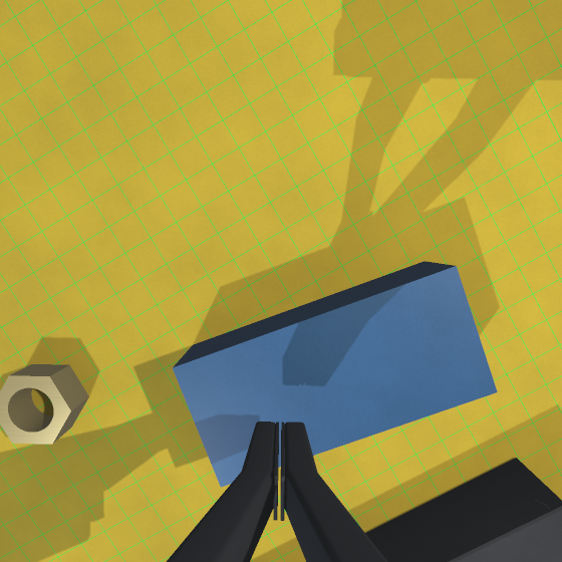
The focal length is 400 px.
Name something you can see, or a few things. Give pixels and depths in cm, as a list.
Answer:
- block [338, 365]: 15.8 cm
- nut [28, 415]: 19.1 cm

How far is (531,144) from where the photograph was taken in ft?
0.599

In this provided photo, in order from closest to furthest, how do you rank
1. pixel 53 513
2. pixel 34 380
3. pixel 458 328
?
1. pixel 458 328
2. pixel 34 380
3. pixel 53 513

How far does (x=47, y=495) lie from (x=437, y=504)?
0.196m

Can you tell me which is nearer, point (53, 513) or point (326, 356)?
point (326, 356)

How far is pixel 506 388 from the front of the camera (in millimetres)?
194

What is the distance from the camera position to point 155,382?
0.643 ft

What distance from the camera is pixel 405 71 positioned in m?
0.180

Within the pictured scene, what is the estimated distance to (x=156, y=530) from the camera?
0.669 ft

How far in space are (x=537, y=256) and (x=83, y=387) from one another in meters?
0.229

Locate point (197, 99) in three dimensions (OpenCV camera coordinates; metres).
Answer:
(-0.039, -0.083, 0.182)

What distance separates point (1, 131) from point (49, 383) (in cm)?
11.9

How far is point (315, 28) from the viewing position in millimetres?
178

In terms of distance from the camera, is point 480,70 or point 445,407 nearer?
point 445,407

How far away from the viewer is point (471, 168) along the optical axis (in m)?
0.184

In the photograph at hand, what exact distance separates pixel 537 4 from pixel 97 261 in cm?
23.2

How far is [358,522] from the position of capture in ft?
0.664

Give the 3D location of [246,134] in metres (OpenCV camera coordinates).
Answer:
(-0.016, -0.068, 0.183)
